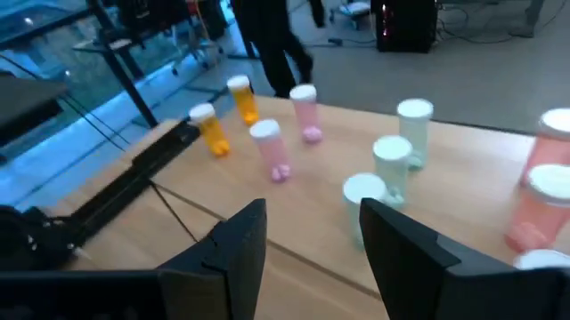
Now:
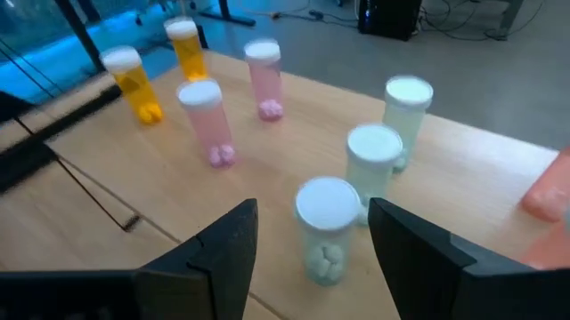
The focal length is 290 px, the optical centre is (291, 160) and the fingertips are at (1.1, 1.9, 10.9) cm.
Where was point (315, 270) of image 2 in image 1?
[360, 243]
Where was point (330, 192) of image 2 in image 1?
[367, 182]
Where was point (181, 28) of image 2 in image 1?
[238, 82]
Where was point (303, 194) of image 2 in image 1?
[348, 185]
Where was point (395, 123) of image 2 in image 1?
[408, 133]
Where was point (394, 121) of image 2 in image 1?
[407, 131]
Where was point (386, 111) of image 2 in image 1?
[400, 125]
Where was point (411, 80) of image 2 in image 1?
[416, 101]
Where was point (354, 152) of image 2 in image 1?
[379, 156]
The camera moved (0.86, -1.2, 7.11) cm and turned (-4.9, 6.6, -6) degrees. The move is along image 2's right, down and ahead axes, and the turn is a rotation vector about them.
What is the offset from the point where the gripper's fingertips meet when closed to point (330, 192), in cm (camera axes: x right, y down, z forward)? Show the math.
Same point in image 1: (367, 182)
Lens distortion: small
Without the rotation = (367, 182) rotated by (4.9, -6.6, 6) degrees = (331, 163)
Parallax in y = 163 − 192 = -29 px
Pixels from centre = 163 − 160 = 3 px
Depth = (focal length × move down − pixels from centre × move ahead) ÷ parallax = (290 × (-1.2) − 3 × 7.11) ÷ (-29) = (-348 − 21.33) ÷ (-29) = -369.33 ÷ (-29) = 12.7 cm
Right of the camera = (x − centre x) × depth ÷ focal length = (330 − 291) × 12.7 ÷ 290 = 1.7 cm
Down from the camera = (y − centre y) × depth ÷ focal length = (192 − 160) × 12.7 ÷ 290 = 1.4 cm
From the fingertips = (right, down, depth) − fingertips = (1.7, 1.4, 12.7) − (1.1, 1.9, 10.9) = (0.6, -0.5, 1.8) cm
Between the fingers? no
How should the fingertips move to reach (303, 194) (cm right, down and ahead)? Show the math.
Same point in image 1: (348, 185)
Lens distortion: small
Without the rotation = (348, 185) rotated by (4.9, -6.6, 6) degrees = (312, 164)
Parallax in y = 164 − 194 = -30 px
Pixels from centre = 164 − 160 = 4 px
Depth = (focal length × move down − pixels from centre × move ahead) ÷ parallax = (290 × (-1.2) − 4 × 7.11) ÷ (-30) = (-348 − 28.44) ÷ (-30) = -376.44 ÷ (-30) = 12.5 cm
Right of the camera = (x − centre x) × depth ÷ focal length = (303 − 291) × 12.5 ÷ 290 = 0.5 cm
Down from the camera = (y − centre y) × depth ÷ focal length = (194 − 160) × 12.5 ÷ 290 = 1.5 cm
From the fingertips = (right, down, depth) − fingertips = (0.5, 1.5, 12.5) − (1.1, 1.9, 10.9) = (-0.6, -0.4, 1.6) cm
Between the fingers? no
